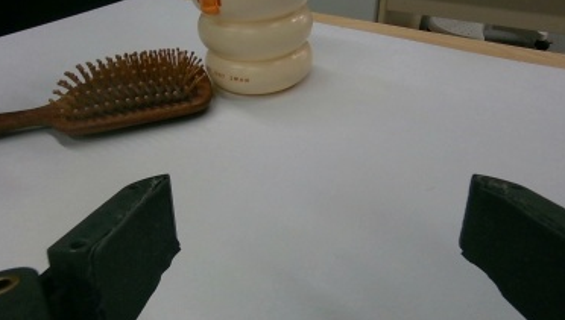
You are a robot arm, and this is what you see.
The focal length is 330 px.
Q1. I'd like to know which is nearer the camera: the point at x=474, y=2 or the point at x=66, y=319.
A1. the point at x=66, y=319

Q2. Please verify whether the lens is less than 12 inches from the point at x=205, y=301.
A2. yes

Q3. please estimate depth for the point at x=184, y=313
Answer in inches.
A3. 6.0 inches

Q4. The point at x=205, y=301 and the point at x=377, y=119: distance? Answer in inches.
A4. 7.3 inches

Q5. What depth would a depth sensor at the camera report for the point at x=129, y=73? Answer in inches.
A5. 11.3 inches

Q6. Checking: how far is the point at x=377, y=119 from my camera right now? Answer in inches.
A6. 10.4 inches

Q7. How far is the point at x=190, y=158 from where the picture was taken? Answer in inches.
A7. 9.5 inches

